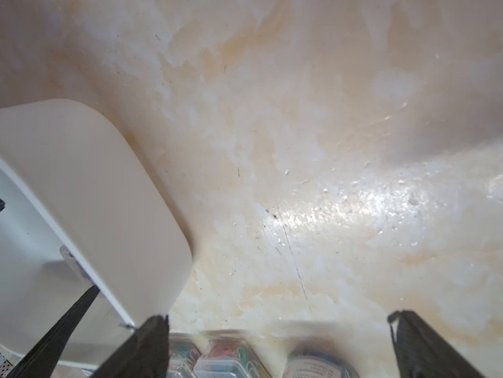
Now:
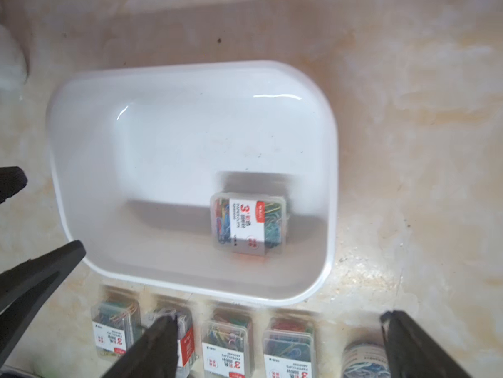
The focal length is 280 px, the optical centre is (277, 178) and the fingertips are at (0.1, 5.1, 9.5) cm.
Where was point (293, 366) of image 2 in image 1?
out of view
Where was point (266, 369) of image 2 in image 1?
out of view
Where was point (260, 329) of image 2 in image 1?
[200, 356]
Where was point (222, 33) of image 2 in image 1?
out of view
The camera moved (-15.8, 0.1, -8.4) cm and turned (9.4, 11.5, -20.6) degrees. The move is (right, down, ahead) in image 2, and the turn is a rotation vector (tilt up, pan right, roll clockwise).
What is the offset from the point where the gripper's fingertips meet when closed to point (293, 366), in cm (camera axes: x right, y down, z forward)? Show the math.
In image 1: out of view, so can't triangulate
Depth ≈ 27.2 cm
Right of the camera ≈ 1.5 cm
Down from the camera ≈ 17.1 cm
From the fingertips = (right, down, depth) − fingertips = (1.5, 17.1, 27.2) − (0.1, 5.1, 9.5) = (1.4, 12.0, 17.7) cm
If I closed now, would that point be between the fingertips? no
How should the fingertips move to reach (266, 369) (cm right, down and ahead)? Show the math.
In image 1: out of view, so can't triangulate
Depth ≈ 28.3 cm
Right of the camera ≈ -1.2 cm
Down from the camera ≈ 18.0 cm
From the fingertips = (right, down, depth) − fingertips = (-1.2, 18.0, 28.3) − (0.1, 5.1, 9.5) = (-1.3, 12.9, 18.8) cm
If I closed now, would that point be between the fingertips? no
